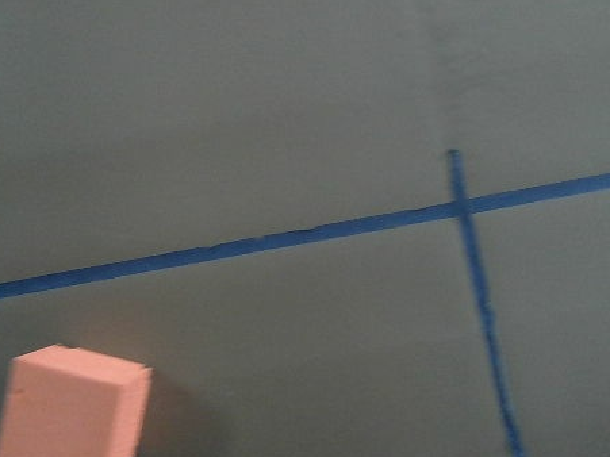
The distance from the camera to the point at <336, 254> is 40.5 cm.
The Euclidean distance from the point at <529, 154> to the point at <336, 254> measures 14.0 cm.
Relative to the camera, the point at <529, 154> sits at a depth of 40.6 cm.
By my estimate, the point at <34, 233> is 40.7 cm from the camera.
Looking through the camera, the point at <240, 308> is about 40.4 cm away.
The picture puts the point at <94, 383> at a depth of 34.6 cm.
